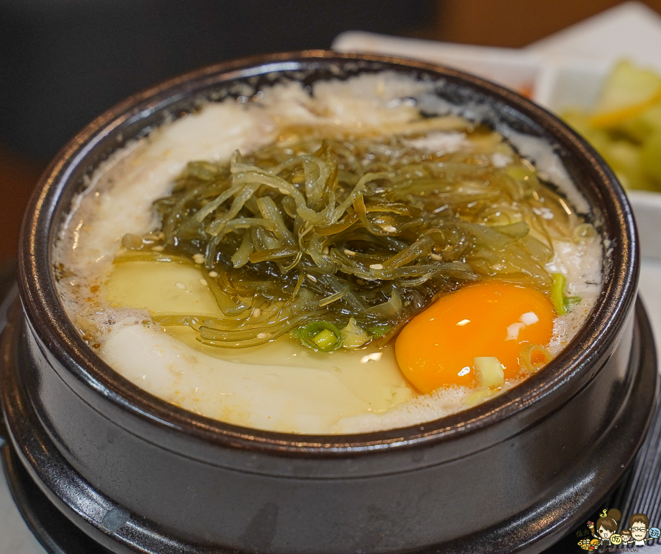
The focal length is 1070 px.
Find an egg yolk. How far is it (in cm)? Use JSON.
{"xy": [473, 333], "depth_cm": 26.0}
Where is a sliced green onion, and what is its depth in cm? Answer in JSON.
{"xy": [320, 336], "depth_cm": 25.9}
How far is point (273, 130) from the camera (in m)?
0.330
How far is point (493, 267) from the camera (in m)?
0.278
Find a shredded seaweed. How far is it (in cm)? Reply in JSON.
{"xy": [349, 234], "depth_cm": 27.3}
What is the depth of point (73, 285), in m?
0.269
